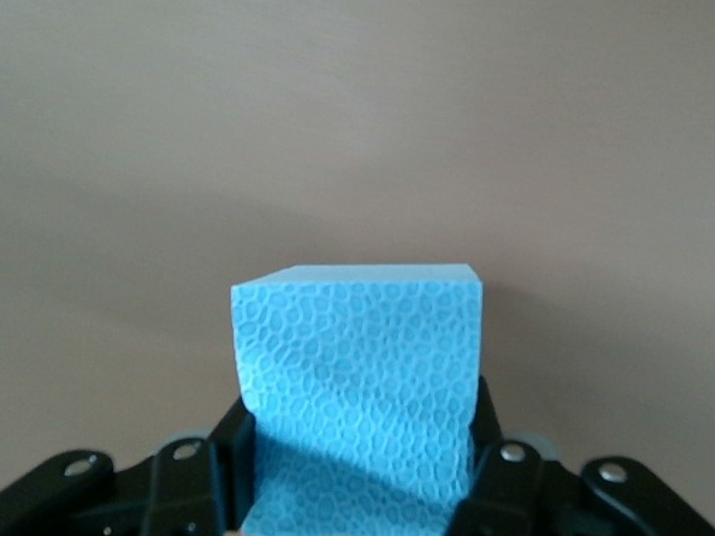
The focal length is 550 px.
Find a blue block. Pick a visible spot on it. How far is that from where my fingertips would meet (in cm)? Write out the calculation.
Where the fingertips would meet: pixel (372, 402), depth: about 16.4 cm
Blue block: pixel (358, 357), depth: about 13.0 cm
Ahead = object depth - fingertip depth = 13.0 - 16.4 = -3.4 cm
Right of the fingertips: about -0.1 cm
Down from the fingertips: about -2.3 cm
Total distance = sqrt(ahead^2 + right^2 + down^2) = sqrt((-3.4)^2 + (-0.1)^2 + (-2.3)^2) = 4.1 cm
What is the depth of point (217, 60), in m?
0.259
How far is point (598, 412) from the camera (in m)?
0.269
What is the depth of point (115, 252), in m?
0.266
